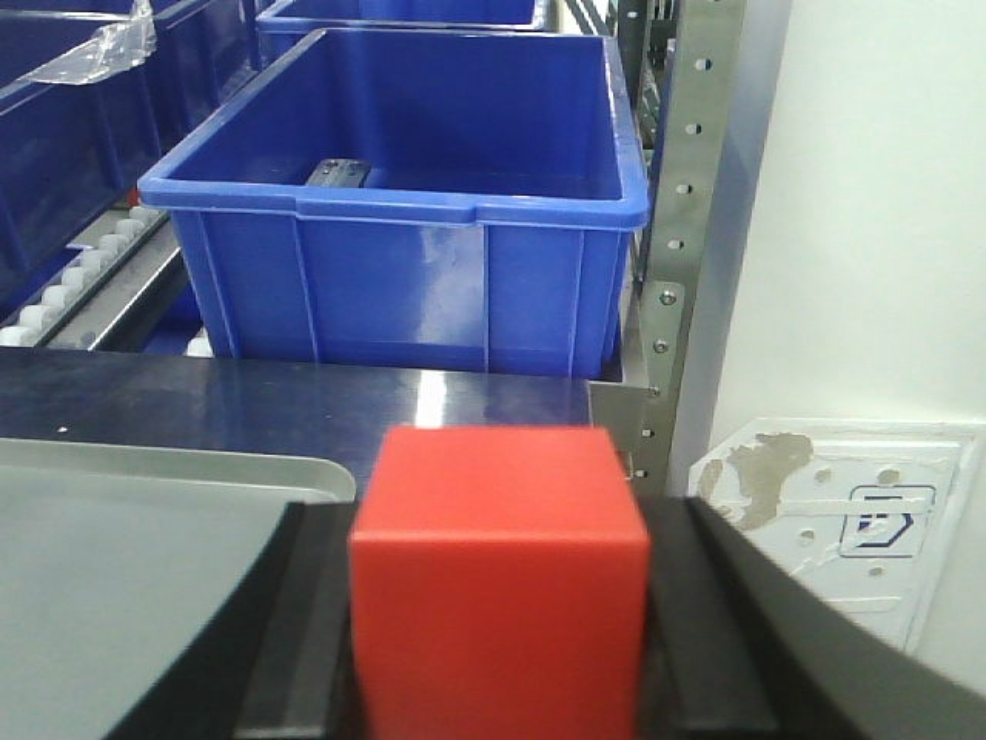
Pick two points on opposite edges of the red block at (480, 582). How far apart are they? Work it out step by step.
Physical size ≈ 3.1 cm
Endpoints: (350, 582), (647, 582)
Size in the image = 647 - 350 = 297 px
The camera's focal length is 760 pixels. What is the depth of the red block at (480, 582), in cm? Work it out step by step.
Depth = focal length · physical size / size in the image = 760 · 3.1 / 297 = 7.9 cm
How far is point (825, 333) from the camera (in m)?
0.777
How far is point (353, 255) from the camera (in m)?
0.542
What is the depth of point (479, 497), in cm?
8.7
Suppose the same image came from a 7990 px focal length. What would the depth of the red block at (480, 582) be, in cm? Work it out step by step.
Depth = focal length · physical size / size in the image = 7990 · 3.1 / 297 = 83.4 cm
